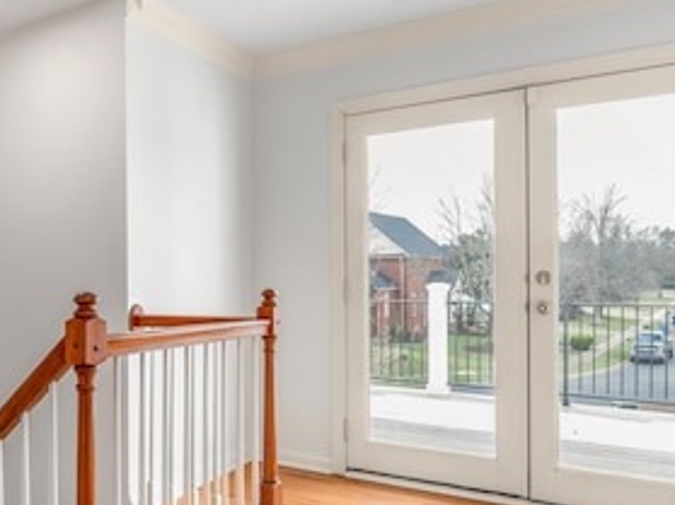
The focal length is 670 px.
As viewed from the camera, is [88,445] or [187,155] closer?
[88,445]

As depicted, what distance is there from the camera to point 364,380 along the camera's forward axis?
3.70 metres

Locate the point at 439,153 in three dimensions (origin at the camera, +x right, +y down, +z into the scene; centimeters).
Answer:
(47, -49, 362)

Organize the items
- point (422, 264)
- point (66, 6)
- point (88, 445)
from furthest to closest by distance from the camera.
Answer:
point (422, 264) → point (66, 6) → point (88, 445)

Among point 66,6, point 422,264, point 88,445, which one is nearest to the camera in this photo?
point 88,445

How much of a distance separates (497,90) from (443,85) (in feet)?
0.84

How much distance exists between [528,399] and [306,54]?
216 cm

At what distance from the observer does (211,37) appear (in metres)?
3.54

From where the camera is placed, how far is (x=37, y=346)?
3029 millimetres

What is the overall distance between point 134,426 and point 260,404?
0.73 metres

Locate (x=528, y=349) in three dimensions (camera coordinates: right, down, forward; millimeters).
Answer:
(863, 473, 3397)

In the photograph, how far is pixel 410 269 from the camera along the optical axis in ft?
12.0

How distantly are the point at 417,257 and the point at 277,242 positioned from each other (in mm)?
792

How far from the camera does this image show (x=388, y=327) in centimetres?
368

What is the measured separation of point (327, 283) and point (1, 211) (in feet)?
5.86

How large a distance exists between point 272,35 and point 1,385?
2327 mm

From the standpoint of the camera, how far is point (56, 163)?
3.03m

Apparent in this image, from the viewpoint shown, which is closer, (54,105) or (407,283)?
(54,105)

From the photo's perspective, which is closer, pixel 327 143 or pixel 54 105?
pixel 54 105

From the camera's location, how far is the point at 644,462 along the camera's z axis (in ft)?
10.6

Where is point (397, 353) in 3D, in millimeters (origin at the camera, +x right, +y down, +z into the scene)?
(286, 550, 3654)

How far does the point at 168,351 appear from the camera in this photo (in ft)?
6.72

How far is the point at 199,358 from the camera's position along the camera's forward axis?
7.84ft
